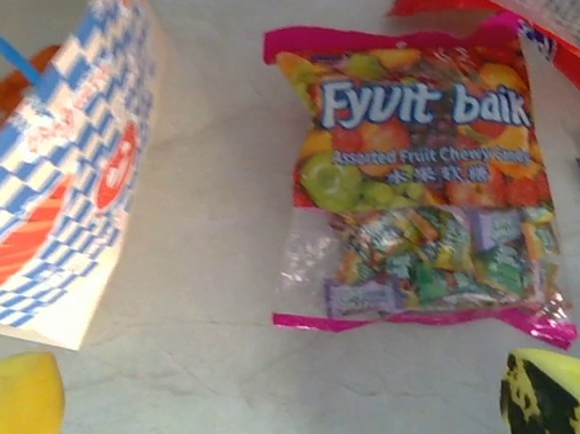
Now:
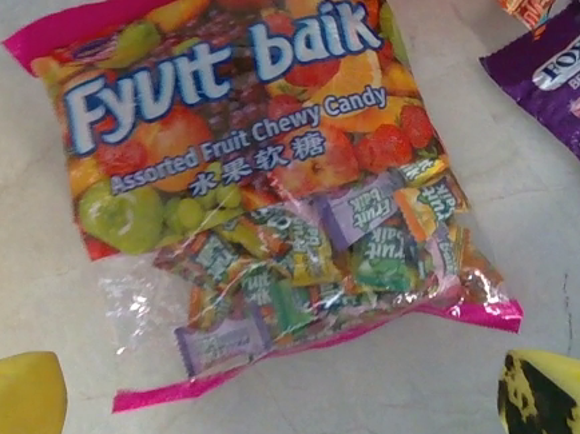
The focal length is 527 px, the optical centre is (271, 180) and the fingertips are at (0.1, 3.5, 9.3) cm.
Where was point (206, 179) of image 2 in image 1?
[399, 174]
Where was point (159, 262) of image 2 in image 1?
[333, 225]
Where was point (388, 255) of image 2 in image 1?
[509, 264]
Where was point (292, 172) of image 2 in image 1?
[462, 188]
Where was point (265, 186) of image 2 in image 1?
[441, 191]
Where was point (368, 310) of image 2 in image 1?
[481, 300]
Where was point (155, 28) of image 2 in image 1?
[377, 62]
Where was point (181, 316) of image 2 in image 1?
[331, 270]
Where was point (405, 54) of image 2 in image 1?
[536, 138]
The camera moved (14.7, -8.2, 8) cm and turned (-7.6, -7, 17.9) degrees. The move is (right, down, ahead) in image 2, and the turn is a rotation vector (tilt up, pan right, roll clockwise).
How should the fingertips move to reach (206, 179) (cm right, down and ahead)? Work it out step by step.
Match in image 1: (399, 174)
Lens distortion: small
Corrected for the turn = (399, 174) rotated by (7.6, 7, -17.9) degrees = (451, 51)
Parallax in x = 451 - 206 = 245 px
Pixels from centre = 451 - 271 = 180 px
Depth = (focal length · move right - pixels from centre · move ahead) / parallax = (527 · 14.7 - 180 · 8) / 245 = (7746.9 - 1440) / 245 = 6306.9 / 245 = 25.7 cm
Right of the camera = (x - centre x) · depth / focal length = (206 - 271) · 25.7 / 527 = -3.2 cm
Down from the camera = (y - centre y) · depth / focal length = (179 - 180) · 25.7 / 527 = 0.0 cm
From the fingertips = (right, down, depth) - fingertips = (-3.2, 0.0, 25.7) - (0.1, 3.5, 9.3) = (-3.3, -3.5, 16.4) cm
Is that point where the fingertips would close? no
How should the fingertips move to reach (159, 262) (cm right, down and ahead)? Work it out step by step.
Match in image 1: (333, 225)
Lens distortion: small
Corrected for the turn = (333, 225) rotated by (7.6, 7, -17.9) degrees = (399, 124)
Parallax in x = 399 - 159 = 240 px
Pixels from centre = 399 - 271 = 128 px
Depth = (focal length · move right - pixels from centre · move ahead) / parallax = (527 · 14.7 - 128 · 8) / 240 = (7746.9 - 1024) / 240 = 6722.9 / 240 = 28.0 cm
Right of the camera = (x - centre x) · depth / focal length = (159 - 271) · 28.0 / 527 = -6.0 cm
Down from the camera = (y - centre y) · depth / focal length = (262 - 180) · 28.0 / 527 = 4.4 cm
From the fingertips = (right, down, depth) - fingertips = (-6.0, 4.4, 28.0) - (0.1, 3.5, 9.3) = (-6.1, 0.9, 18.7) cm
Is that point where the fingertips would close? no
